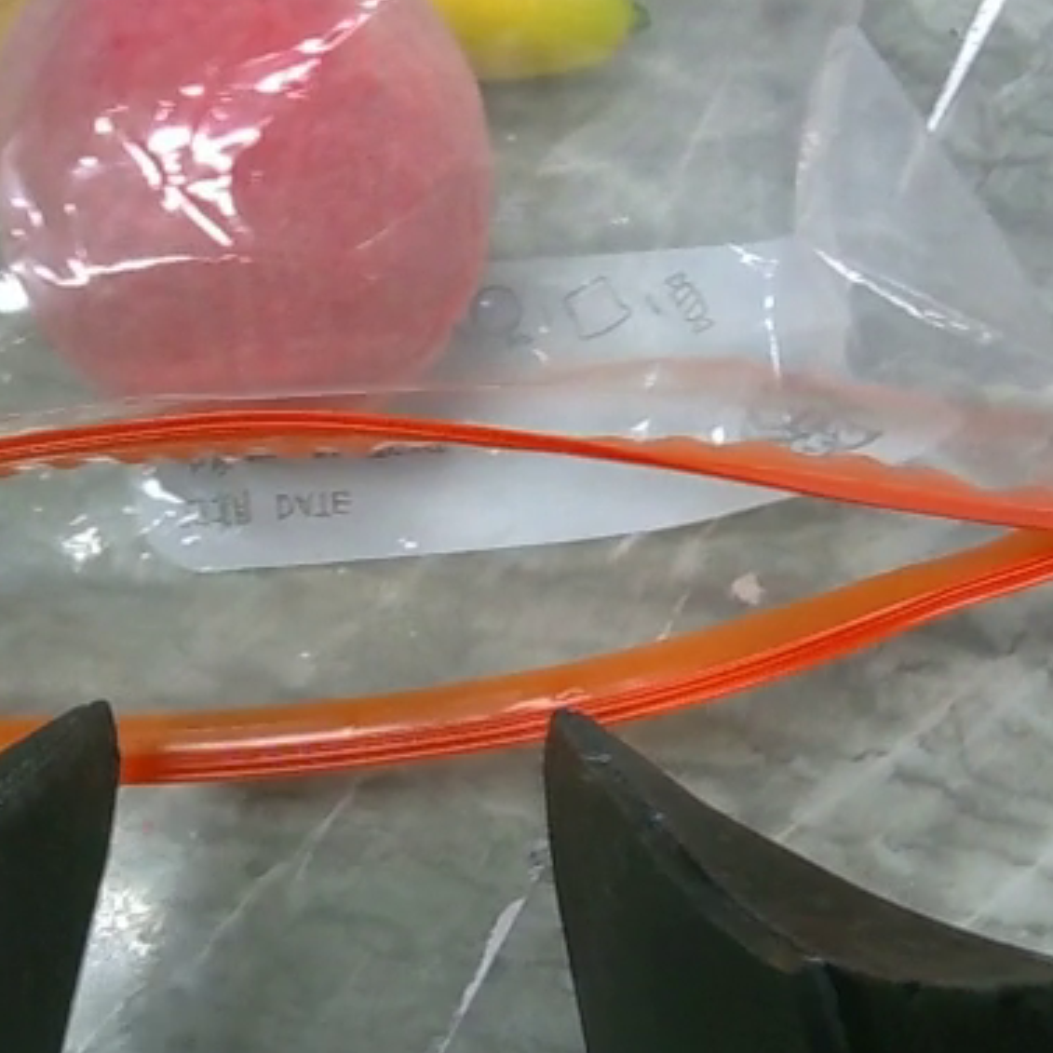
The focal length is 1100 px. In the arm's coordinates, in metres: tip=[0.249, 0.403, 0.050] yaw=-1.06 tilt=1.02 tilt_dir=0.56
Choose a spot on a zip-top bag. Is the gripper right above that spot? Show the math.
Zip-top bag: at (289, 448)
Where the gripper would land: (346, 743)
Gap right in the image ≈ -0.011 m
Gap up in the image ≈ 0.051 m
Image right, in the arm's axes = (cos(yaw), sin(yaw)) = (cos(-1.06), sin(-1.06)) = (0.489, -0.872)
Image up, in the arm's axes = (-sin(yaw), cos(yaw)) = (0.872, 0.489)
Move = gap right * image right + gap up * image up = -0.011 * (0.489, -0.872) + 0.051 * (0.872, 0.489) = (0.039, 0.035) m
Goal = tip + move = (0.249, 0.403) + (0.039, 0.035) = (0.288, 0.438) m
Length of the move = sqrt(0.039^2 + 0.035^2) = 0.052 m
Lined up (within 0.02 m)? 0.052 >= 0.02, so no
